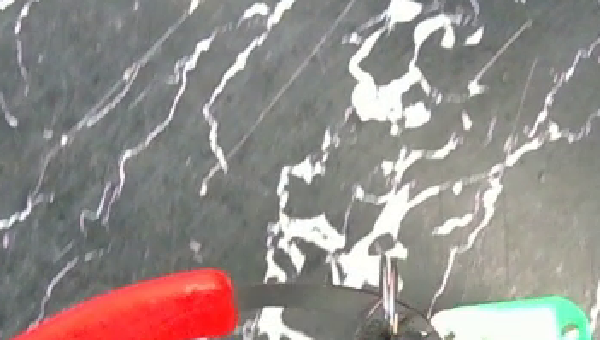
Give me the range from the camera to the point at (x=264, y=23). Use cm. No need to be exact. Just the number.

24

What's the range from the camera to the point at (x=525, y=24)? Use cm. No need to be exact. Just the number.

23

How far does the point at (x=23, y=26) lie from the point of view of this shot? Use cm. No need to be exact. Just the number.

26

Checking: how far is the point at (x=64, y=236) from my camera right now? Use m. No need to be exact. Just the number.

0.25

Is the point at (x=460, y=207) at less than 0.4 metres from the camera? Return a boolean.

True

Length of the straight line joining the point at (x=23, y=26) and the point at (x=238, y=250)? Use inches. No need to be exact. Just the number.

4

